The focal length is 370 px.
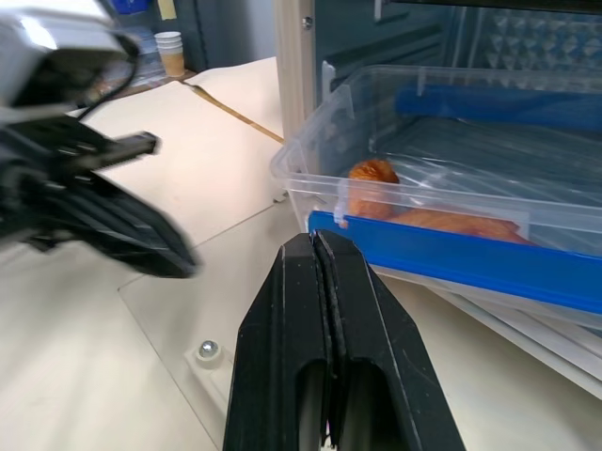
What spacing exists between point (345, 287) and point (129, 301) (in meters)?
0.217

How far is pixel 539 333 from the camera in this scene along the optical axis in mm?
164

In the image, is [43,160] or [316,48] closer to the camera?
[43,160]

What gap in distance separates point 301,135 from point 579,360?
6.83 inches

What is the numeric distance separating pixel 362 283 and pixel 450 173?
23.5 centimetres

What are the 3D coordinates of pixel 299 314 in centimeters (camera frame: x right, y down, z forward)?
(0.1, 1.5, 6.3)

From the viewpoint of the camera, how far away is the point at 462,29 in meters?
0.336

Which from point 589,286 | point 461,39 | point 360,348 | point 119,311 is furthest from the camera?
point 461,39

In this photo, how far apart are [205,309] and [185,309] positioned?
0.51 inches

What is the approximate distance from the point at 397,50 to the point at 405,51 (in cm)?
1.6

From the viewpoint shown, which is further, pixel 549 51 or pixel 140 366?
pixel 549 51

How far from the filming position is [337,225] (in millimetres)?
164

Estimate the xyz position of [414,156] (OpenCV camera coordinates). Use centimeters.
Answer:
(9.5, -5.5, 29.7)

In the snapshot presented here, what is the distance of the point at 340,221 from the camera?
0.532 feet

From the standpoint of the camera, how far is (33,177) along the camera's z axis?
0.154m

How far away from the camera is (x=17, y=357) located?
0.219 meters

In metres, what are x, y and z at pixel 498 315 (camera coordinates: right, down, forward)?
(0.093, 0.042, 0.170)

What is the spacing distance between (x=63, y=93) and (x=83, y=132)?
0.024 meters

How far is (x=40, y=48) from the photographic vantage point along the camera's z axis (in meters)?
0.128

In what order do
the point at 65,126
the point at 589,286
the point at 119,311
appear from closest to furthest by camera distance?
the point at 589,286 < the point at 65,126 < the point at 119,311

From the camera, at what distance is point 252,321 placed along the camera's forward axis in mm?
65

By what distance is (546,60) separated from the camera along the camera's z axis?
318 millimetres

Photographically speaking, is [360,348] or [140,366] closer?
[360,348]
